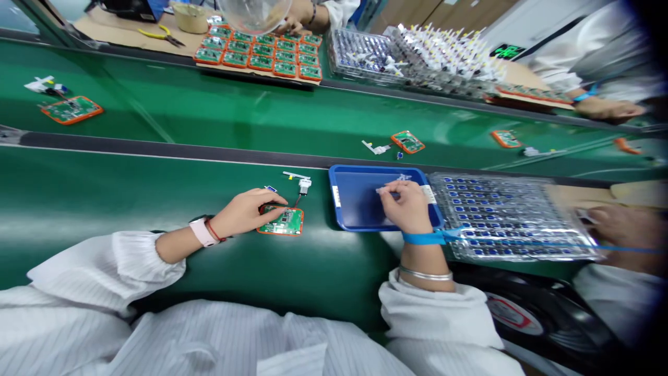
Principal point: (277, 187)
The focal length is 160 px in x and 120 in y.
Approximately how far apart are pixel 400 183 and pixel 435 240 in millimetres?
132

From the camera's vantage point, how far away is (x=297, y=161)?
326mm

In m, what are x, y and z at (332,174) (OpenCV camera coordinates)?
(0.107, -0.034, 0.315)

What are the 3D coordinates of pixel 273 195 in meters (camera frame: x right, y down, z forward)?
(-0.006, 0.017, 0.258)

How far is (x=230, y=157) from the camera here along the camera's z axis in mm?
308

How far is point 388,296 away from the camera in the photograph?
0.800 feet

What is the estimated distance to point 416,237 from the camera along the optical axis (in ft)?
0.802

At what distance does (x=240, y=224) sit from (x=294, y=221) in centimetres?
9.8

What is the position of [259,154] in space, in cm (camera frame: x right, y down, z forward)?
(-3.4, -8.2, 30.9)

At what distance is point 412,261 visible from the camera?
0.250 m

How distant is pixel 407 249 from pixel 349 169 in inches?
8.06

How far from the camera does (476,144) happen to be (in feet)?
4.122

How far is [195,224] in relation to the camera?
0.702ft

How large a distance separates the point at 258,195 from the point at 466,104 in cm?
84.8

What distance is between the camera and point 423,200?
25.3cm

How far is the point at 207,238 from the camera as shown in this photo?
0.214m
